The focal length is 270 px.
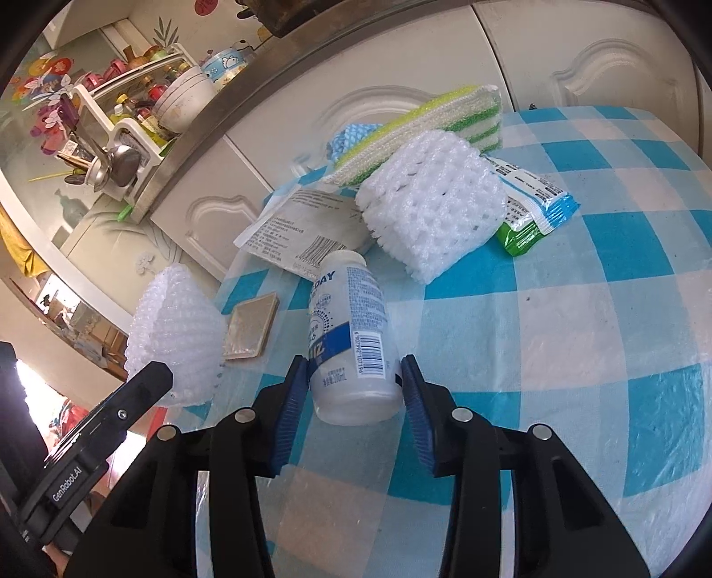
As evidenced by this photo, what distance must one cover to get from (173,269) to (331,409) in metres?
0.139

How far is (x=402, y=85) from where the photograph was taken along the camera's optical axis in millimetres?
269

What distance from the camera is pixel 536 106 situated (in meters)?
0.235

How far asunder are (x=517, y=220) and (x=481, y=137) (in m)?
0.068

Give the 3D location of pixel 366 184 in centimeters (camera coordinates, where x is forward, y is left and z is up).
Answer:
(13.7, -0.4, 5.8)

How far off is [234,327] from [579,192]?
1.040 ft

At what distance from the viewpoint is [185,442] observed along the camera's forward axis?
2.55 inches

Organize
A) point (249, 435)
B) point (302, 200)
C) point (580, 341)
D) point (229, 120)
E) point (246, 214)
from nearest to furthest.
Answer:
point (249, 435) < point (580, 341) < point (302, 200) < point (229, 120) < point (246, 214)

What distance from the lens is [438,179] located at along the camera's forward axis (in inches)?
4.70

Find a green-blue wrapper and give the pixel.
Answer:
[534, 214]

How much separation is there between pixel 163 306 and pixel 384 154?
166 mm

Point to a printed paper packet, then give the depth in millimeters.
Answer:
(307, 231), 222 millimeters

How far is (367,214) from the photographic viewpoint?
0.464 ft

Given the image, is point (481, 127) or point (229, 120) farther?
point (229, 120)

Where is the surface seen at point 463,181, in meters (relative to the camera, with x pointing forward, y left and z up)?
(0.116, -0.050, 0.054)

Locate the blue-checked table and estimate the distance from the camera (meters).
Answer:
(579, 338), 0.100 meters

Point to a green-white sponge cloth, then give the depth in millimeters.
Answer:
(427, 120), 134 millimeters

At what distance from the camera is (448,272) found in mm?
164

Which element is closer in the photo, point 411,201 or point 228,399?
point 411,201

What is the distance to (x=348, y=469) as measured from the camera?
4.74 inches

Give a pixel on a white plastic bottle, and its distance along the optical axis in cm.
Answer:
(352,338), 11.1 cm

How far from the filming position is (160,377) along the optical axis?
11.5 cm
